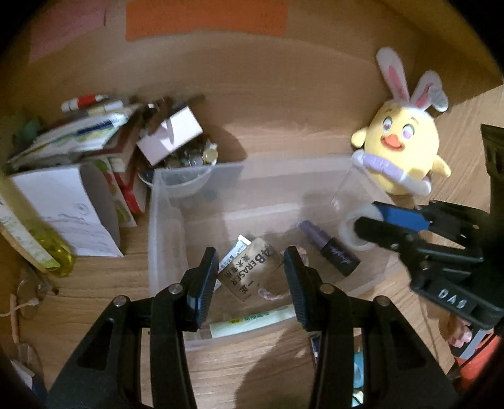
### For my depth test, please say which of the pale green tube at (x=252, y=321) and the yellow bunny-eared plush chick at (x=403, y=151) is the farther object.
the yellow bunny-eared plush chick

